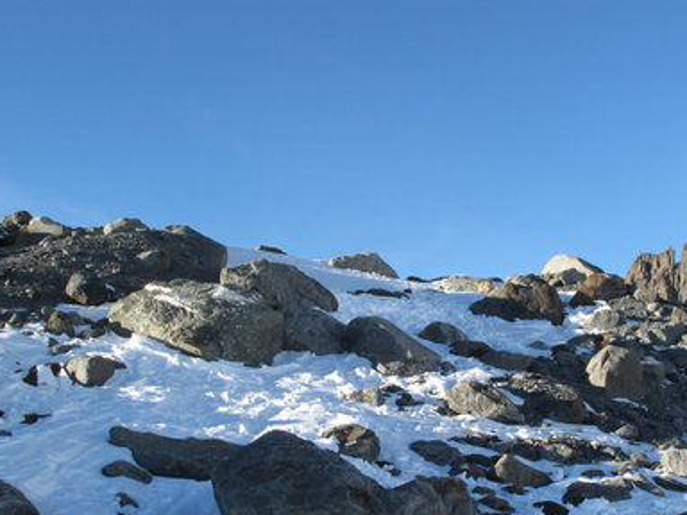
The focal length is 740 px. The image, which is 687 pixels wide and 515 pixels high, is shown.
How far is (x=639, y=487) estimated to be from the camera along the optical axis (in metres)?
12.3

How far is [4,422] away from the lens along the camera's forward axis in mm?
13649

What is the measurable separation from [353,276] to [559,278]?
8495 millimetres

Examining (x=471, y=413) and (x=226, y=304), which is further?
(x=226, y=304)

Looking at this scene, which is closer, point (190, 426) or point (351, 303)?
point (190, 426)

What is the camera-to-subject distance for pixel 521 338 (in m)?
21.9

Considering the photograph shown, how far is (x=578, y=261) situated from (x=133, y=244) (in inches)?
714

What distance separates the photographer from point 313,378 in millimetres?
17610

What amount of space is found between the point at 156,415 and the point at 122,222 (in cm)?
1332

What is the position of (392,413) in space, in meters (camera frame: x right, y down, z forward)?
(1.06, 3.33, 15.38)

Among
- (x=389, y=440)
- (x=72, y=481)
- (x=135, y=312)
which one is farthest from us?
(x=135, y=312)

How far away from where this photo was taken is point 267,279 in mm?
21471

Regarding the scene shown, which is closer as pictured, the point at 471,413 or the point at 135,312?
the point at 471,413

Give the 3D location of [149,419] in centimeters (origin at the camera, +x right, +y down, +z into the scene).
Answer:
(-359, 307, 1419)

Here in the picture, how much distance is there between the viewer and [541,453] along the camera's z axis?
45.3ft

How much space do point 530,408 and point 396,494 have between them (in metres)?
7.67

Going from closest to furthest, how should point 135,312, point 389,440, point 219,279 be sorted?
point 389,440
point 135,312
point 219,279

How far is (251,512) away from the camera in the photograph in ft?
28.7

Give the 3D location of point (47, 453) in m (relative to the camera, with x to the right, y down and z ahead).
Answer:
(-4.65, 3.15, 12.17)

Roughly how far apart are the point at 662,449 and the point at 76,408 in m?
11.9

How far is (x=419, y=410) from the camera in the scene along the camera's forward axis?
51.6 feet

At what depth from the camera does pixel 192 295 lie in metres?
19.1

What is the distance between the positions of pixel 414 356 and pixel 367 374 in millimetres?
1343
